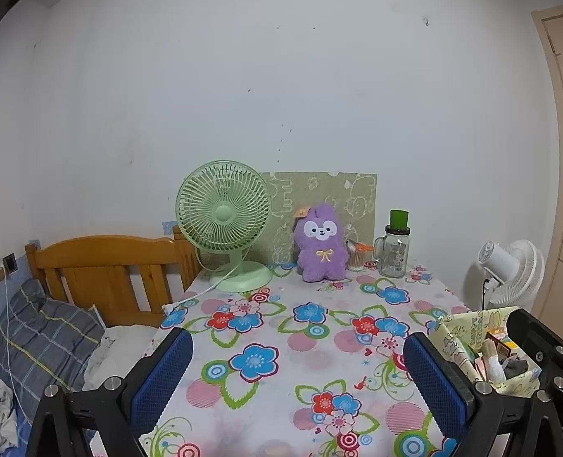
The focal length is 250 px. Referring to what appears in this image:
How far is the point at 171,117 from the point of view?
70.5 centimetres

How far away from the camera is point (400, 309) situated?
508 millimetres

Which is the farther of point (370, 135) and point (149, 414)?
point (370, 135)

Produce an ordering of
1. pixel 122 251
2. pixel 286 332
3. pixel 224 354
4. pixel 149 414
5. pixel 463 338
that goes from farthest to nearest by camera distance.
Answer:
pixel 122 251 → pixel 286 332 → pixel 224 354 → pixel 463 338 → pixel 149 414

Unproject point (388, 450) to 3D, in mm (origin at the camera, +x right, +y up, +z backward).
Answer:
(126, -264, -197)

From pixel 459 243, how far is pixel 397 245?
1.255 feet

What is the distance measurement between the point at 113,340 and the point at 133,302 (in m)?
0.270

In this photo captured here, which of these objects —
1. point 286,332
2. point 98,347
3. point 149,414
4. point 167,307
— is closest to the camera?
point 149,414

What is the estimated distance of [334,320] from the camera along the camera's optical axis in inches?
19.48

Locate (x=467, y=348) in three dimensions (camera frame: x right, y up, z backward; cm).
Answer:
(27.9, -17.2, -27.3)

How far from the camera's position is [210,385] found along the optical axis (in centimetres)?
32.9

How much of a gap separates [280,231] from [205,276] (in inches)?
10.61

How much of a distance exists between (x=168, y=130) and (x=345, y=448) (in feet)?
2.895

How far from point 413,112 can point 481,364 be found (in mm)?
749

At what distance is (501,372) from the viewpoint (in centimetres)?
20.2

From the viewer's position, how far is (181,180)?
0.755 m

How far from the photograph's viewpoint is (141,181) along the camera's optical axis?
2.464ft

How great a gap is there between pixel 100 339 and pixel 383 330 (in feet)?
3.020

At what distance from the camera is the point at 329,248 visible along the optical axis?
677mm

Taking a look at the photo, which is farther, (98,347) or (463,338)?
(98,347)

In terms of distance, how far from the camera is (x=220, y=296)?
2.006 feet

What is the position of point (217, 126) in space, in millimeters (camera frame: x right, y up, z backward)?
(-195, 316, -718)
